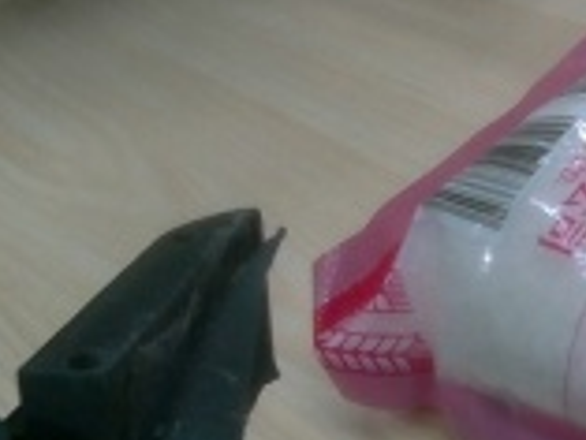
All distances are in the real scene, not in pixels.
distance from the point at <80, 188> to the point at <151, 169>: 0.022 metres.
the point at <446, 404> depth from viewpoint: 0.154 metres.
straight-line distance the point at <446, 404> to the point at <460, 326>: 0.021 metres.
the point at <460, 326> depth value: 0.141 metres.
